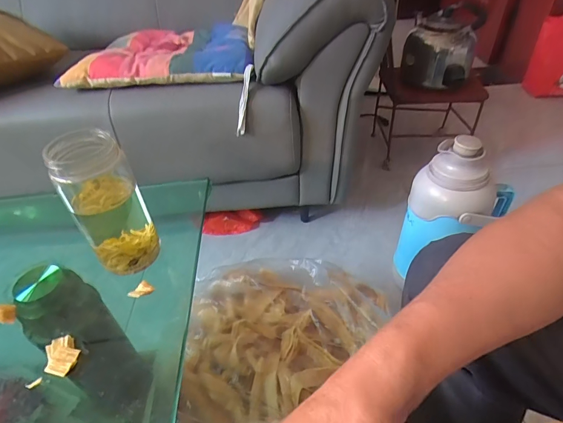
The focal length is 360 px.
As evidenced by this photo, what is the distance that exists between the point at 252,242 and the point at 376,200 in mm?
492

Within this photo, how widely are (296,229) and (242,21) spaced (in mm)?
602

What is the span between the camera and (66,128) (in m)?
0.765

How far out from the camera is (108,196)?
0.371 meters

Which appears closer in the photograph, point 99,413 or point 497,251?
point 497,251

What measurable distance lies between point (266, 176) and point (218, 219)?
0.754 ft

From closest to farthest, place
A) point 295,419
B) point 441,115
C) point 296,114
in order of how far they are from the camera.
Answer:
point 295,419 < point 296,114 < point 441,115

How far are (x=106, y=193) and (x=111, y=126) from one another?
46.2 centimetres

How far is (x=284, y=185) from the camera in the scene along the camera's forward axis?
0.929 metres

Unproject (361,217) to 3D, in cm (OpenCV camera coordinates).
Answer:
(25.5, 1.8, 113.9)

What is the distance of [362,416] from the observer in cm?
19.8

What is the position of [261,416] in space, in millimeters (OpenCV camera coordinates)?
(-34, 339, 595)

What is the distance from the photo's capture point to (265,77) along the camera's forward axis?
2.363 feet

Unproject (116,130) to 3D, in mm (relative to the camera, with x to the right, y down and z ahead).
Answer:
(-352, -173, 767)

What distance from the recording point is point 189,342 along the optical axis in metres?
0.647

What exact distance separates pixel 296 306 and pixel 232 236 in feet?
1.141

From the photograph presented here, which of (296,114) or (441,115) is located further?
(441,115)

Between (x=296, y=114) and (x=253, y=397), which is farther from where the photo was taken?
(x=296, y=114)

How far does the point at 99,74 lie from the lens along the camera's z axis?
28.94 inches

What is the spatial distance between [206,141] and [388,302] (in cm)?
54.6

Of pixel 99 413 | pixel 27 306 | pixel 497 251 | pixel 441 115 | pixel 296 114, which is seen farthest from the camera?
pixel 441 115

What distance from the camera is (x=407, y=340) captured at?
0.743ft

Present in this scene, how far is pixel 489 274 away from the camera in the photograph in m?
0.257
